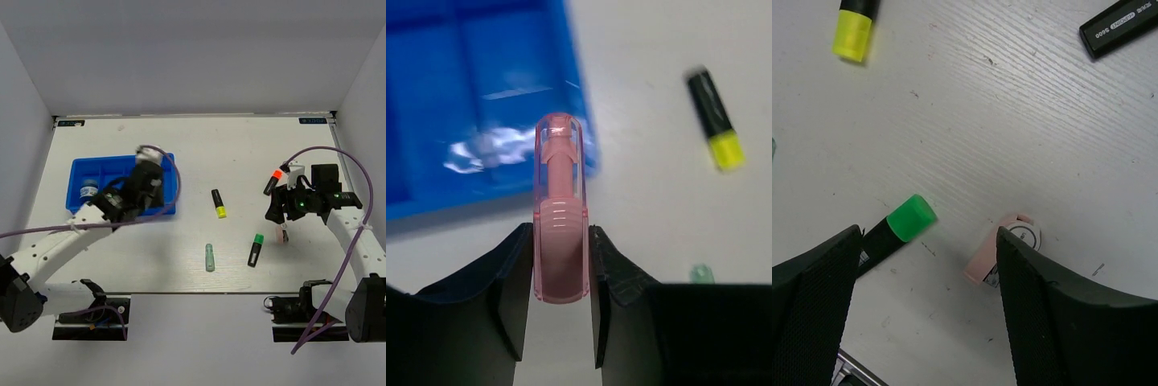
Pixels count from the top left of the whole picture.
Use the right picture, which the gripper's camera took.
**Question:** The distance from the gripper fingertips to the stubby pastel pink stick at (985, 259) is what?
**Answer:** I'd put it at 0.094 m.

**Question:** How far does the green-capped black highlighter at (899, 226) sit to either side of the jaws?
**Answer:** 0.027 m to the left, roughly.

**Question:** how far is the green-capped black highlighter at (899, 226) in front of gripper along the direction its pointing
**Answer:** About 0.060 m along the axis.

